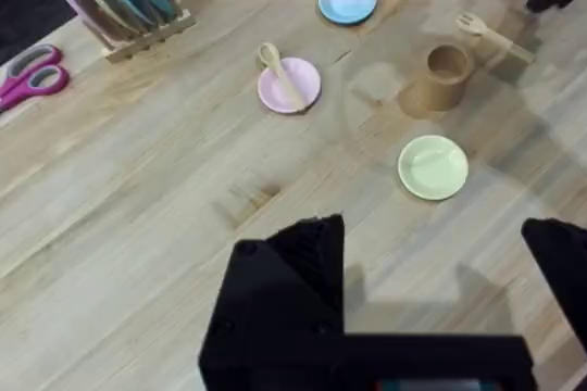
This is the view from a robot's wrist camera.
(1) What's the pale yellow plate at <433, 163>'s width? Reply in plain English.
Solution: From the image, the width of the pale yellow plate at <433, 163> is estimated at 7.9 centimetres.
